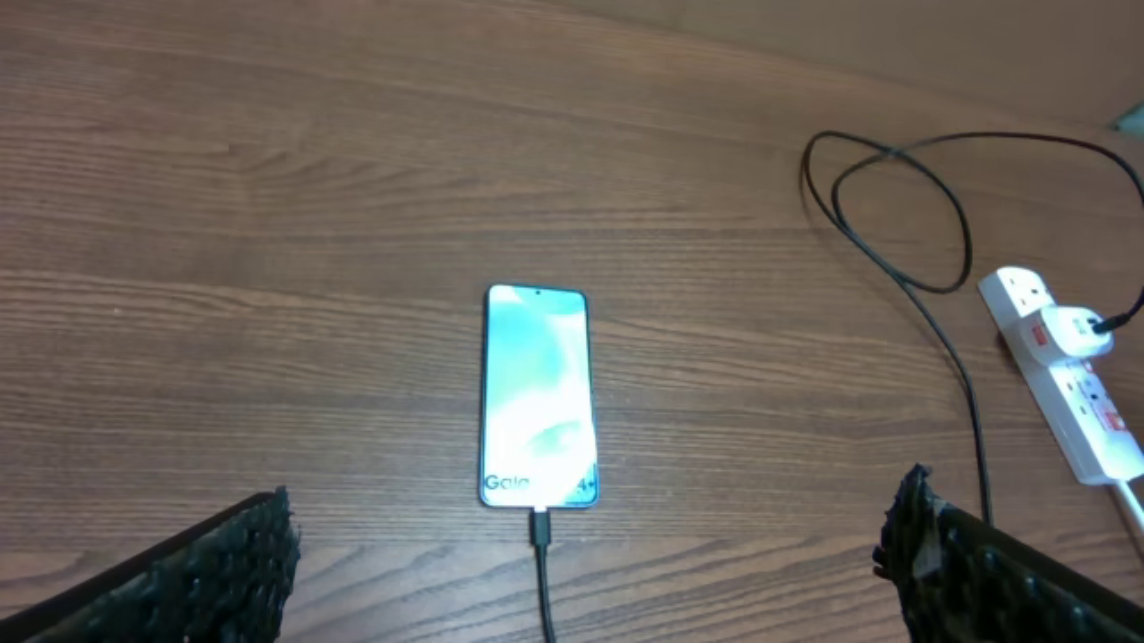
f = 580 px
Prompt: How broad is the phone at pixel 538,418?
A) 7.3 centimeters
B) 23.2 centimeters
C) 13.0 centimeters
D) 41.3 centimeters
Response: A) 7.3 centimeters

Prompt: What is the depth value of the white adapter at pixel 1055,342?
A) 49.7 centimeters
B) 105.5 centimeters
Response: A) 49.7 centimeters

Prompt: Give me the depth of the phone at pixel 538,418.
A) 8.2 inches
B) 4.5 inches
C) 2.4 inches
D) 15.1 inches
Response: D) 15.1 inches

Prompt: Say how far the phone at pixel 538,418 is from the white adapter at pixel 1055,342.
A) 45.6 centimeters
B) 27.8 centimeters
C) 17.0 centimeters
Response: A) 45.6 centimeters

